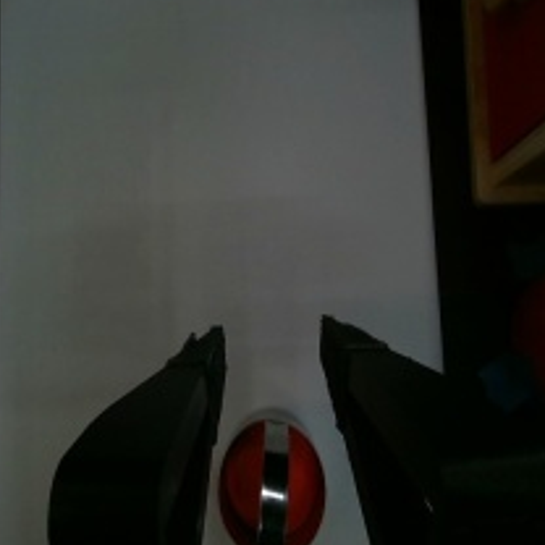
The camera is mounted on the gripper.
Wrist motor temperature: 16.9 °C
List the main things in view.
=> White surface, two black gripper fingers, round red object with a shiny metallic strip, wooden-edged item with red inside
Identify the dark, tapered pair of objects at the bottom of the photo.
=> Gripper fingers
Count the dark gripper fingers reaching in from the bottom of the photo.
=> Two
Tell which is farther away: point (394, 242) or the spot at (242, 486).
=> Of the pair point (394, 242) and the spot at (242, 486), the one farther out is point (394, 242).
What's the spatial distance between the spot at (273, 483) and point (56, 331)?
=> The distance of the spot at (273, 483) from point (56, 331) is about 6 inches.
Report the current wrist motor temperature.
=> 16.9 °C
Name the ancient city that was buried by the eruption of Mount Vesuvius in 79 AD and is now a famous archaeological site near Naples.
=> The city was Pompeii.
